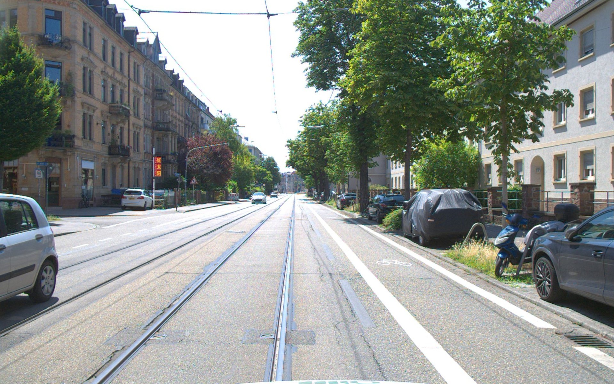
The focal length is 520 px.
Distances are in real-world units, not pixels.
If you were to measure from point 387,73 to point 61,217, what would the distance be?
15494mm

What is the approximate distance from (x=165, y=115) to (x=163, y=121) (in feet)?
7.19

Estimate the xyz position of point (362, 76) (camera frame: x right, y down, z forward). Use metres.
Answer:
(2.19, -4.65, 22.42)

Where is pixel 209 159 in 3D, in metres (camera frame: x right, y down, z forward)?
(-13.51, -3.64, 68.23)

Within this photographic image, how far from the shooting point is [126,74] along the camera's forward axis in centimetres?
5236

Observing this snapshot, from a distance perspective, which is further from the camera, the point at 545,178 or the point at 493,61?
the point at 545,178

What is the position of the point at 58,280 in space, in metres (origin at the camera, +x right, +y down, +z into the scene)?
(-3.67, 1.27, 7.47)

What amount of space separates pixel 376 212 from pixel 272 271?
1692 cm

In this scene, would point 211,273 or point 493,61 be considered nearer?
point 211,273

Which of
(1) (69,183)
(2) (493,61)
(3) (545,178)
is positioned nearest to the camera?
(2) (493,61)

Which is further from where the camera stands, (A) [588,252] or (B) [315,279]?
(B) [315,279]

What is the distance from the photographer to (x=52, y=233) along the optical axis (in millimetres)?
7333

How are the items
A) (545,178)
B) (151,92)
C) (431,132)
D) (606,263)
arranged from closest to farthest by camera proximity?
(606,263) < (431,132) < (545,178) < (151,92)

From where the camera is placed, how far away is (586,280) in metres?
6.98

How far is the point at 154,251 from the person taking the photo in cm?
1328

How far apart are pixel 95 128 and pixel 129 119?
31.2ft

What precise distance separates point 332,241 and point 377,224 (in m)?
9.79

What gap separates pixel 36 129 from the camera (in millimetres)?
25250

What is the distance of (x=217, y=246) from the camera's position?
14.7m

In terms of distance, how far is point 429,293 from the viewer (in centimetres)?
830

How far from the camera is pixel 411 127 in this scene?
21.5m

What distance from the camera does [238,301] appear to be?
7221 millimetres

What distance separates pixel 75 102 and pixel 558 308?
40196 mm
